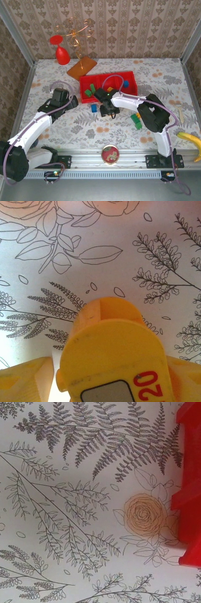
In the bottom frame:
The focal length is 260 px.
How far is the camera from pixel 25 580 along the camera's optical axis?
197mm

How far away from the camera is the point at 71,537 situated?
0.214m

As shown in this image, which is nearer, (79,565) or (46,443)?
(79,565)

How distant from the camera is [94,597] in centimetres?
20.4

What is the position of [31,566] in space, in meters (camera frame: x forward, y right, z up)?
(0.201, -0.054, -0.050)

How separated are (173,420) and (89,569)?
16.9 centimetres

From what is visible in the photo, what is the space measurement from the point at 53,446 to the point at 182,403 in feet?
0.475

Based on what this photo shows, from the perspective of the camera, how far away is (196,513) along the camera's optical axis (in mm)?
202

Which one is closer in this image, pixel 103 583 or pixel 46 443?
pixel 103 583

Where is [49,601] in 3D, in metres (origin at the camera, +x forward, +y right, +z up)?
(0.196, -0.040, -0.077)

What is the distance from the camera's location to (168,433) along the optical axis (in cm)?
26.4

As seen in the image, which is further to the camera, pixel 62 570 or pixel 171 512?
pixel 171 512

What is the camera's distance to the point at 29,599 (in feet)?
0.635

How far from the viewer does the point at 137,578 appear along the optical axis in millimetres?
216

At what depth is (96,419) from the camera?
9.88 inches

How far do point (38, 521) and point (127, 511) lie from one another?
77 mm

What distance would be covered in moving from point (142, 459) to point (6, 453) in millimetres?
123

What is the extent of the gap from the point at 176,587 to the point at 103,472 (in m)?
0.119

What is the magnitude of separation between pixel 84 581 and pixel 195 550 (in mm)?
88

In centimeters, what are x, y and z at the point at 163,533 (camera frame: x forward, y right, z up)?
(23.2, 5.5, -2.8)

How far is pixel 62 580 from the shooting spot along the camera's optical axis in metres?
0.203
